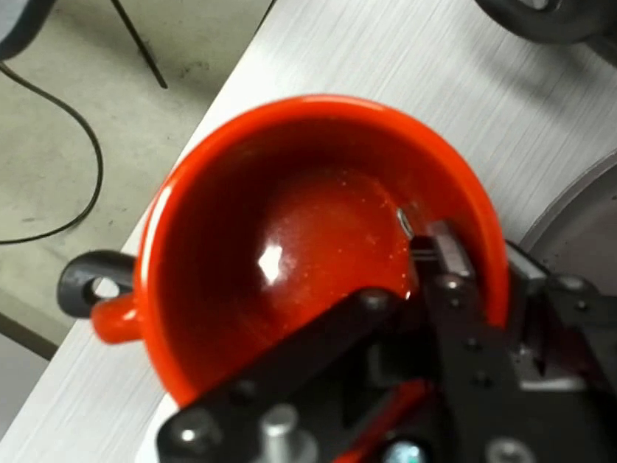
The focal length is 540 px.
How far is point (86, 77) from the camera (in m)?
1.248
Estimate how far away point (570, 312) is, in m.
0.116
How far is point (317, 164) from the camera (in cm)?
19.6
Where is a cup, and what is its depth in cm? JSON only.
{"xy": [316, 242], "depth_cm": 20.5}
